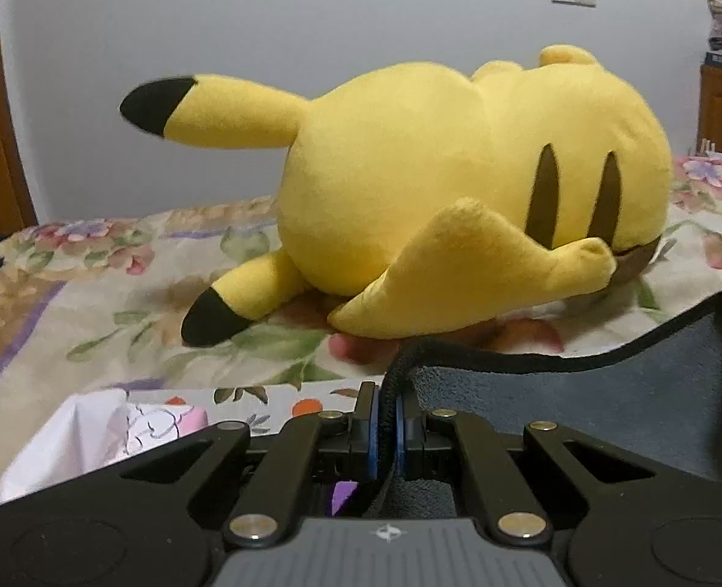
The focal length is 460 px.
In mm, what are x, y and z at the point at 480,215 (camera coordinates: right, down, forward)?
(71, -47, 264)

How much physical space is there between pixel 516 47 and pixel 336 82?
585 millimetres

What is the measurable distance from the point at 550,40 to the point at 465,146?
124.6 cm

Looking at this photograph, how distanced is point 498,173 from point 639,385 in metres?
0.213

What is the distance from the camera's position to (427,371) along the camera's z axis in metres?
0.160

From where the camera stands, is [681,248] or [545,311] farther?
[681,248]

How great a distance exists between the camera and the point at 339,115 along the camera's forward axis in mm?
345

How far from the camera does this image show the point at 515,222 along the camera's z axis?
0.355 meters

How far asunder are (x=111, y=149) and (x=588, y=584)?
1.646 metres

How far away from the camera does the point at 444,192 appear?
1.083 feet

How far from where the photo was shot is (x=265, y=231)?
60.8 cm

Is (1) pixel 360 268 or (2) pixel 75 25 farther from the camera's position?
(2) pixel 75 25

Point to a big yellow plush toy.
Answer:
[448, 206]

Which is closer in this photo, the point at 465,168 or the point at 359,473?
the point at 359,473

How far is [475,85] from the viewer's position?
386mm

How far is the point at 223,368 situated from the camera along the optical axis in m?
0.370

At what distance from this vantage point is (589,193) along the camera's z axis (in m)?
0.343

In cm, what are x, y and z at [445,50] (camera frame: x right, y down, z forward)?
(25.2, -75.0, 124.3)

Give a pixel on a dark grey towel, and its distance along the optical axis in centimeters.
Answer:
(619, 414), 18.2 centimeters

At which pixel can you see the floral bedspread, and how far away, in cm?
(82, 304), 46.2 cm
